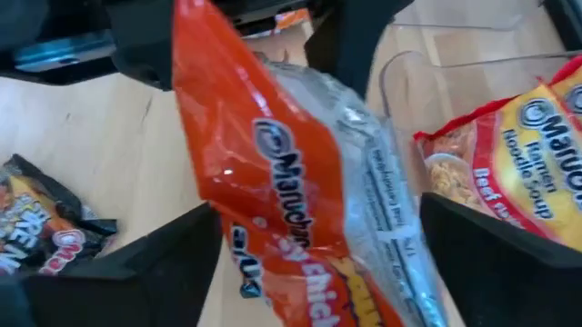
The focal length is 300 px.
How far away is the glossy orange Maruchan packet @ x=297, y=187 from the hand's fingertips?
1.2 in
